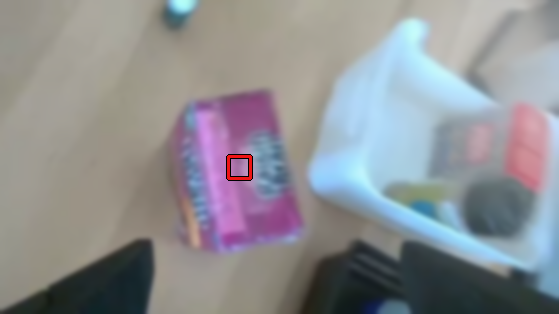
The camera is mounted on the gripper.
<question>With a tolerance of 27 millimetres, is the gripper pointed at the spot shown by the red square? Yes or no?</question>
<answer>Yes.</answer>
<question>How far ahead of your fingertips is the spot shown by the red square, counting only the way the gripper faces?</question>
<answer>Roughly 72 millimetres ahead of the tips.</answer>
